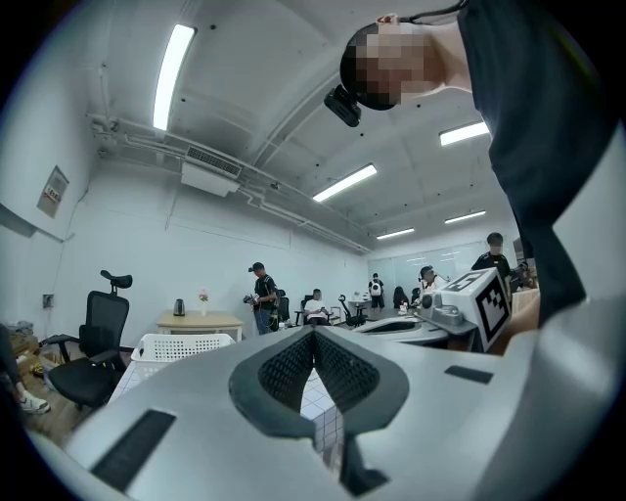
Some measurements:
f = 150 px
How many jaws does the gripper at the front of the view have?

Two jaws.

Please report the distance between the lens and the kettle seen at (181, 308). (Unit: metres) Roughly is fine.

1.5

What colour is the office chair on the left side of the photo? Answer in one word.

Black

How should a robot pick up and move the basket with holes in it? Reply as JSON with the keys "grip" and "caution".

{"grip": "hold it by the rim", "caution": "keep it level and don't squeeze the sides hard"}

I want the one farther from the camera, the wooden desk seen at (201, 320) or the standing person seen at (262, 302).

standing person

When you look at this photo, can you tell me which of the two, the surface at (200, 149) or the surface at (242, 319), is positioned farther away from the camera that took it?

surface at (242, 319)

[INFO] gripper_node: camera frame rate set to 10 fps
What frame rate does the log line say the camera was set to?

The log says the camera frame rate was set to 10 fps.

